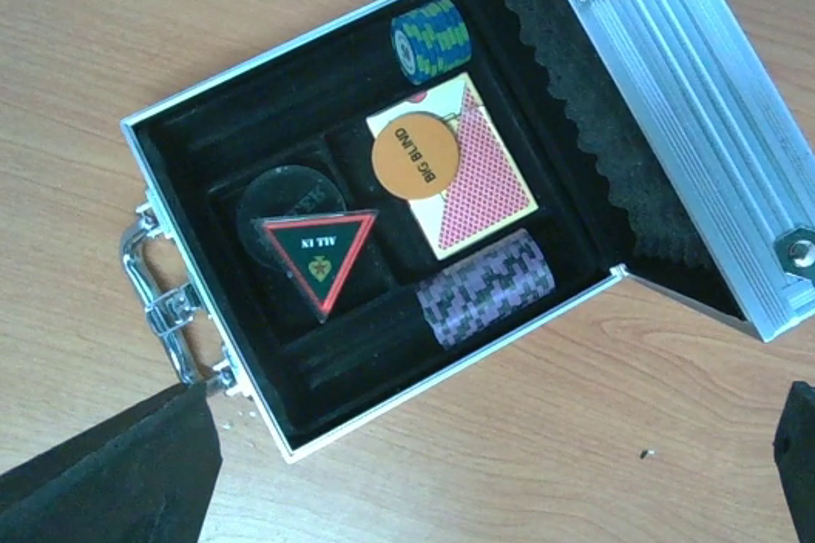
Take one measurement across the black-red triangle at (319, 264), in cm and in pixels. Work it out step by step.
Physical size ≈ 5.8 cm
Edge pixels: (316, 214), (324, 317)
Size in pixels = √((324 − 316)² + (317 − 214)²) = 103 px
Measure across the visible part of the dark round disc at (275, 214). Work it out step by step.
Physical size ≈ 5.9 cm
Edge pixels: (243, 242), (323, 174)
Size in pixels = √((323 − 243)² + (242 − 174)²) = 105 px
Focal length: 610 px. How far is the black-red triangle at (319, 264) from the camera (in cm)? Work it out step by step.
Depth = focal length × physical size / size in pixels = 610 × 5.8 / 103 = 34.3 cm
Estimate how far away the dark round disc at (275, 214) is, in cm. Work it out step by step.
Depth = focal length × physical size / size in pixels = 610 × 5.9 / 105 = 34.3 cm
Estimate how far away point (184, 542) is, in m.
0.085
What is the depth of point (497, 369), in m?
0.359
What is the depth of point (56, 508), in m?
0.061
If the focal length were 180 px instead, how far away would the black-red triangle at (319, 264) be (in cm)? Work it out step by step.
Depth = focal length × physical size / size in pixels = 180 × 5.8 / 103 = 10.1 cm
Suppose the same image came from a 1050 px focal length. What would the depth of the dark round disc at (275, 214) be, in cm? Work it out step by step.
Depth = focal length × physical size / size in pixels = 1050 × 5.9 / 105 = 59.0 cm
